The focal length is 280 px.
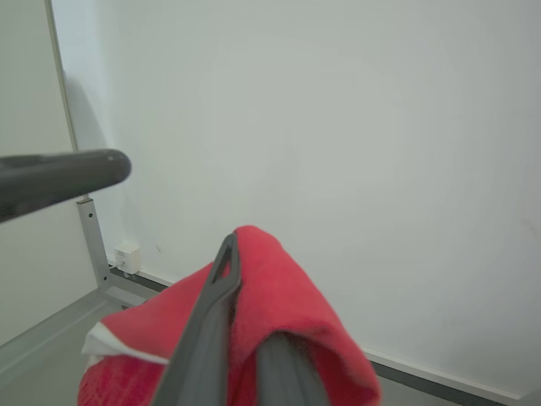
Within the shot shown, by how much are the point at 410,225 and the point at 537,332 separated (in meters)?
0.308

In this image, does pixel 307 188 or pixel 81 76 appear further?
pixel 81 76

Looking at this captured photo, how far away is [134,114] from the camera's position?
0.780m

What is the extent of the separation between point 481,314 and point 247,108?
0.645 m

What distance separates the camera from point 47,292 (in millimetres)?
692

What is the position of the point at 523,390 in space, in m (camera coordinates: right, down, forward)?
(0.525, 0.385, 0.545)

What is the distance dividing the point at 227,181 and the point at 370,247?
37.5 centimetres

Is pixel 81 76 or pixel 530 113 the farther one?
pixel 81 76

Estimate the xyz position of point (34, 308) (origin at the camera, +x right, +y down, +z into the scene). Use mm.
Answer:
(-643, 284, 663)

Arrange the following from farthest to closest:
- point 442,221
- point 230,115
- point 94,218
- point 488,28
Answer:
1. point 94,218
2. point 230,115
3. point 442,221
4. point 488,28

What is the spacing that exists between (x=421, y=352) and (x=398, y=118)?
0.513 m

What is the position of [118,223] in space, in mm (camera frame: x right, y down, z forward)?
(-560, 72, 964)

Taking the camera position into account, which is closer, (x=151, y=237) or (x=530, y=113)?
(x=530, y=113)

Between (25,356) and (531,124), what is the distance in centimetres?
123.5

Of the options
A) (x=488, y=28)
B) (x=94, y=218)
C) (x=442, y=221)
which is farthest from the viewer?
(x=94, y=218)

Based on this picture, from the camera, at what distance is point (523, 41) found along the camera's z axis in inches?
16.65

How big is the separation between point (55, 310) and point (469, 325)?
104.3 centimetres

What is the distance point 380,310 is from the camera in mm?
632

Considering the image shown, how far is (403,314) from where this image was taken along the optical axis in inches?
24.12

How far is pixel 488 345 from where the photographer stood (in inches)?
21.81

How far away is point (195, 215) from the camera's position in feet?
2.592

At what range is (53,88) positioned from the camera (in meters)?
0.674

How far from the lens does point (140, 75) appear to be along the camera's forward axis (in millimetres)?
735
